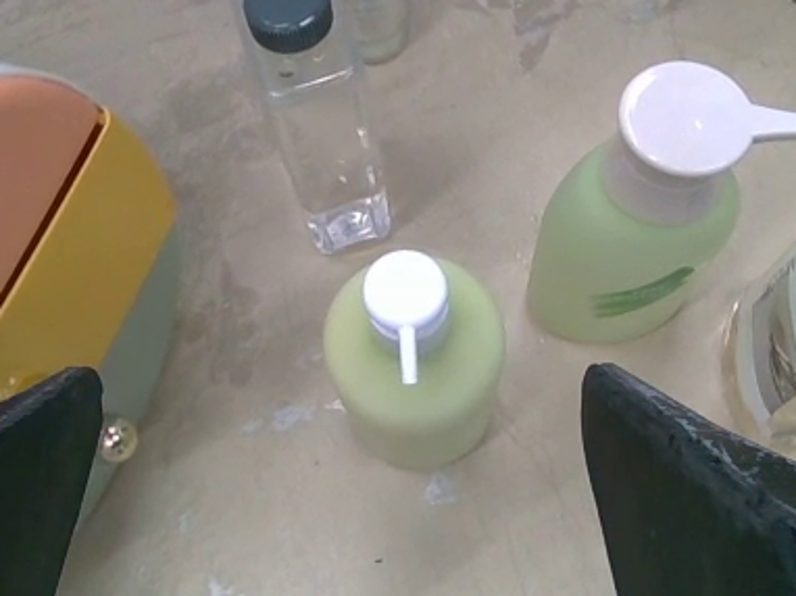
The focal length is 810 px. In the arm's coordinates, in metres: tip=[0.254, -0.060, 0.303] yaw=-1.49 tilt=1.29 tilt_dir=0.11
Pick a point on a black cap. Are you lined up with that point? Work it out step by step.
Black cap: at (286, 1)
Spot straight below the gripper: (416, 549)
Gap right in the image ~ -0.040 m
Gap up in the image ~ 0.191 m
Image right, in the arm's axes = (cos(yaw), sin(yaw)) = (cos(-1.49), sin(-1.49)) = (0.081, -0.997)
Image up, in the arm's axes = (-sin(yaw), cos(yaw)) = (0.997, 0.081)
Move = gap right * image right + gap up * image up = -0.040 * (0.081, -0.997) + 0.191 * (0.997, 0.081) = (0.187, 0.055) m
Goal = tip + move = (0.254, -0.060) + (0.187, 0.055) = (0.441, -0.005) m
Length of the move = sqrt(0.187**2 + 0.055**2) = 0.195 m
Lined up (within 0.02 m)? 0.195 >= 0.02, so no
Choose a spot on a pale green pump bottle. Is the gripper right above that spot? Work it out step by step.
Pale green pump bottle: at (644, 211)
Spot straight below the gripper: (416, 549)
Gap right in the image ~ 0.097 m
Gap up in the image ~ 0.107 m
Image right, in the arm's axes = (cos(yaw), sin(yaw)) = (cos(-1.49), sin(-1.49)) = (0.081, -0.997)
Image up, in the arm's axes = (-sin(yaw), cos(yaw)) = (0.997, 0.081)
Move = gap right * image right + gap up * image up = 0.097 * (0.081, -0.997) + 0.107 * (0.997, 0.081) = (0.115, -0.088) m
Goal = tip + move = (0.254, -0.060) + (0.115, -0.088) = (0.369, -0.148) m
Length of the move = sqrt(0.115**2 + (-0.088)**2) = 0.145 m
Lined up (within 0.02 m)? 0.145 >= 0.02, so no
